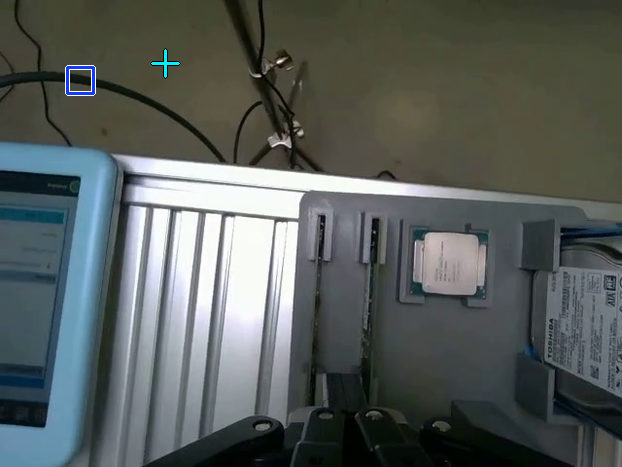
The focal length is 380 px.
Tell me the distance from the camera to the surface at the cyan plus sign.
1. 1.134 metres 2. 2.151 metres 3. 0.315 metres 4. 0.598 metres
1
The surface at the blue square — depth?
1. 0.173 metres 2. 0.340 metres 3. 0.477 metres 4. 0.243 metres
2
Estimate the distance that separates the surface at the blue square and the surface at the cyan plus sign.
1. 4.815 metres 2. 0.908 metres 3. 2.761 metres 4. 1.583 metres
2
